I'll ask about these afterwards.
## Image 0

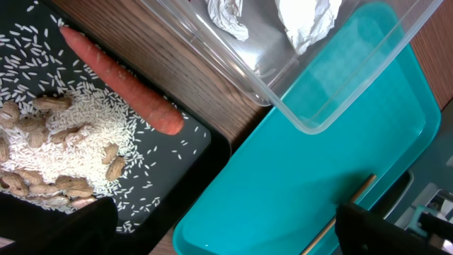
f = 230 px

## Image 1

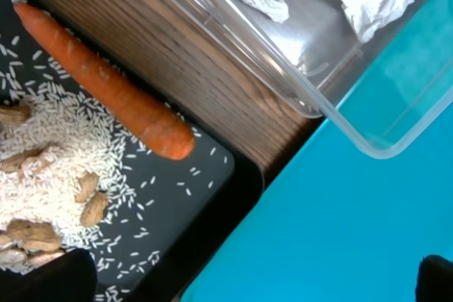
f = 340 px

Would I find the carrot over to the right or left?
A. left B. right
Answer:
A
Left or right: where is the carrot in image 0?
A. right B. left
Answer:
B
